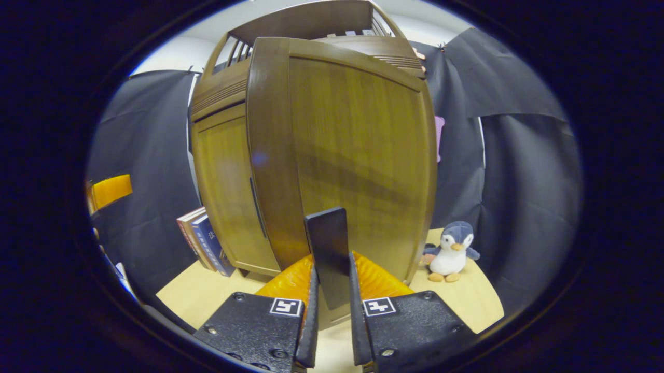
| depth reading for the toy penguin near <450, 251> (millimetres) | 367 |
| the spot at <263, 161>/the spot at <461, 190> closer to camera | spot at <263, 161> |
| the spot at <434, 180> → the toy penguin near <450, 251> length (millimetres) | 290 |
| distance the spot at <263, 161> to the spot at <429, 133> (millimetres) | 260 |
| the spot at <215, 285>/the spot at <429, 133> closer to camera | spot at <429, 133> |
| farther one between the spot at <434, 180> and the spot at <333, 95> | spot at <434, 180> |
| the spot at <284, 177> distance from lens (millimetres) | 146 |
